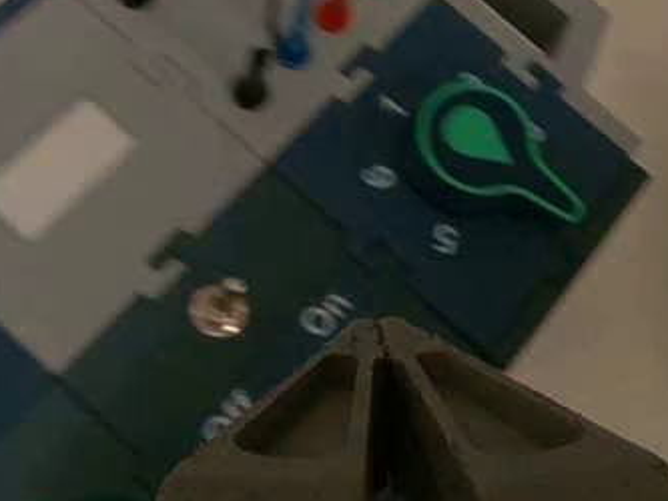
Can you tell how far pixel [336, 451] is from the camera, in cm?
About 9 cm.
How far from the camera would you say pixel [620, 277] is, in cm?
About 42 cm.
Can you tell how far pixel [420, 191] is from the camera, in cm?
About 31 cm.
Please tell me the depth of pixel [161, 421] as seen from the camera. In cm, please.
About 27 cm.
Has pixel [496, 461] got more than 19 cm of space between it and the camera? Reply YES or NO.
NO.
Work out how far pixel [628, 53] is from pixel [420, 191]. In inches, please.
About 8 in.
